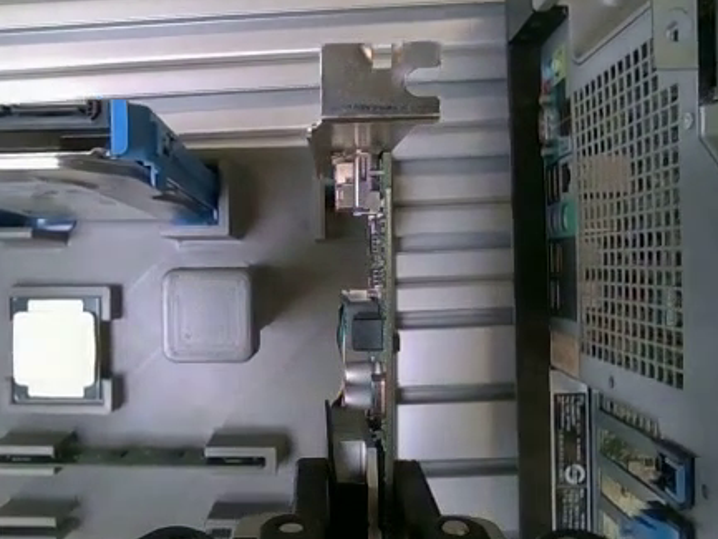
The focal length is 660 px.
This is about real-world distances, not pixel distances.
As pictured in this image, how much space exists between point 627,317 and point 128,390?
0.24 metres

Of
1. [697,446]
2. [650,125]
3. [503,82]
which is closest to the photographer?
[697,446]

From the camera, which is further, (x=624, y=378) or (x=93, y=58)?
(x=93, y=58)

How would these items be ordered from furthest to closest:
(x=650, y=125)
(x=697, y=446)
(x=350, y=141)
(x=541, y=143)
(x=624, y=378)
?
(x=541, y=143), (x=624, y=378), (x=650, y=125), (x=697, y=446), (x=350, y=141)

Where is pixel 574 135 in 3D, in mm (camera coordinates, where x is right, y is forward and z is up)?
(90, 283, 57)

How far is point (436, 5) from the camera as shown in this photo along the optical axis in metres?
0.34

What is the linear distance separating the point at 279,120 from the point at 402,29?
79 mm

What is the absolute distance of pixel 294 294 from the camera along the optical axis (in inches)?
13.21

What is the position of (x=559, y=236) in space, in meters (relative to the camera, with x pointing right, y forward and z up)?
(0.091, 0.306, 0.015)

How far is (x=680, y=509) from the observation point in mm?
201

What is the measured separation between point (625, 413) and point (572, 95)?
0.435 ft

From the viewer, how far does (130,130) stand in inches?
6.93

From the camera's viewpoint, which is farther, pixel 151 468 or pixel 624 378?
pixel 151 468

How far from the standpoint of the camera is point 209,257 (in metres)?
0.33

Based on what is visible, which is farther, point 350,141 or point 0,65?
point 0,65

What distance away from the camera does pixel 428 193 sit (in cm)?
34.3

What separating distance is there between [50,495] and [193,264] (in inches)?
5.65

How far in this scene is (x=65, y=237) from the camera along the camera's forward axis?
0.33 m

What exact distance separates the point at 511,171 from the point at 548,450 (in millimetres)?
138

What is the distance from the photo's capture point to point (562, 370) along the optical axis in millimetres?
305

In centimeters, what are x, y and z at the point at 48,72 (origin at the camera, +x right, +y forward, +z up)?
(-16.5, 33.7, 10.5)

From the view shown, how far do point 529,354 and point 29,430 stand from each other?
259 millimetres

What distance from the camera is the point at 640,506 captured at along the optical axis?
22.6cm
